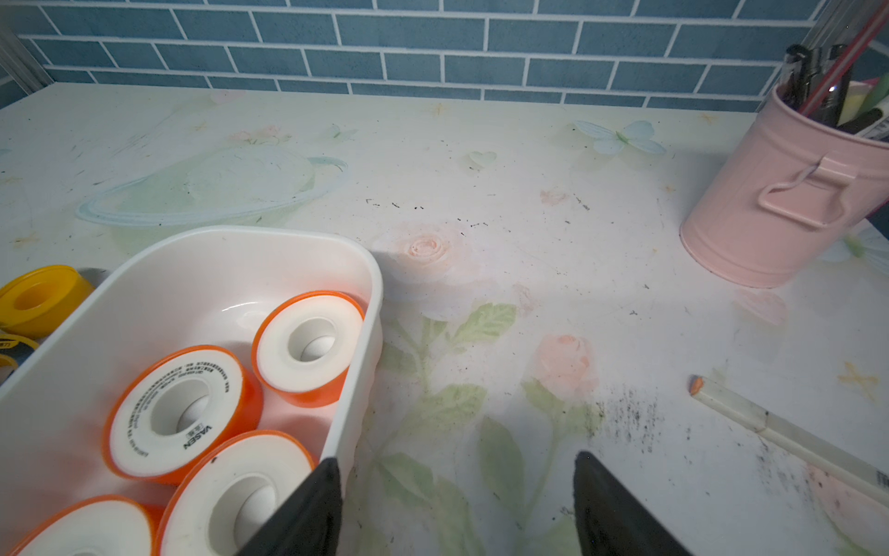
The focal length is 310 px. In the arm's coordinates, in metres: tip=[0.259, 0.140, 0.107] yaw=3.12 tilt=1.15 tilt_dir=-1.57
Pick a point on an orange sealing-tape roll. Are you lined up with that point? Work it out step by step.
Orange sealing-tape roll: pixel (103, 526)
Going straight down, the gripper lands at: (456, 511)
Offset right in the picture ≈ -0.167 m
Offset up in the picture ≈ -0.011 m
Picture right, in the arm's axes = (cos(yaw), sin(yaw)) = (cos(3.12), sin(3.12)) = (-1.000, 0.022)
Picture up, in the arm's axes = (-sin(yaw), cos(yaw)) = (-0.022, -1.000)
Move = offset right × picture right + offset up × picture up = -0.167 × (-1.000, 0.022) + (-0.011) × (-0.022, -1.000) = (0.167, 0.007) m
Goal = tip + move = (0.259, 0.140) + (0.167, 0.007) = (0.426, 0.147) m
Length of the move = √(0.167² + 0.007²) = 0.167 m
Lined up (within 0.02 m)? 0.167 ≥ 0.02, so no
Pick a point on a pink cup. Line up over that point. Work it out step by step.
Pink cup: pixel (801, 182)
Going straight down, the gripper lands at: (456, 511)
Offset right in the picture ≈ 0.227 m
Offset up in the picture ≈ 0.162 m
Picture right, in the arm's axes = (cos(yaw), sin(yaw)) = (cos(3.12), sin(3.12)) = (-1.000, 0.022)
Picture up, in the arm's axes = (-sin(yaw), cos(yaw)) = (-0.022, -1.000)
Move = offset right × picture right + offset up × picture up = 0.227 × (-1.000, 0.022) + 0.162 × (-0.022, -1.000) = (-0.231, -0.157) m
Goal = tip + move = (0.259, 0.140) + (-0.231, -0.157) = (0.028, -0.017) m
Length of the move = √((-0.231)² + (-0.157)²) = 0.279 m
Lined up to begin with (within 0.02 m)? 0.279 ≥ 0.02, so no
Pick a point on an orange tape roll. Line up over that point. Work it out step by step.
Orange tape roll: pixel (192, 402)
Going straight down, the gripper lands at: (456, 511)
Offset right in the picture ≈ -0.166 m
Offset up in the picture ≈ 0.050 m
Picture right, in the arm's axes = (cos(yaw), sin(yaw)) = (cos(3.12), sin(3.12)) = (-1.000, 0.022)
Picture up, in the arm's axes = (-sin(yaw), cos(yaw)) = (-0.022, -1.000)
Move = offset right × picture right + offset up × picture up = -0.166 × (-1.000, 0.022) + 0.050 × (-0.022, -1.000) = (0.165, -0.054) m
Goal = tip + move = (0.259, 0.140) + (0.165, -0.054) = (0.424, 0.086) m
Length of the move = √(0.165² + (-0.054)²) = 0.174 m
Lined up to begin with (within 0.02 m)? 0.174 ≥ 0.02, so no
